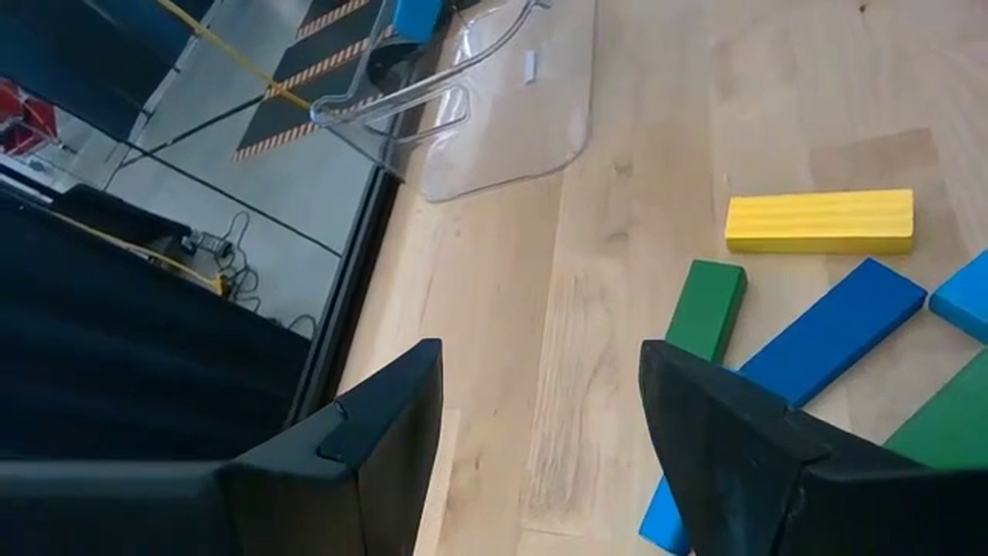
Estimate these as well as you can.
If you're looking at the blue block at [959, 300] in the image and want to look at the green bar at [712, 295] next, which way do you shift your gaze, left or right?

left

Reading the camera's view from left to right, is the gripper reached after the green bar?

no

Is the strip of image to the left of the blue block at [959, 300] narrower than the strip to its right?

no

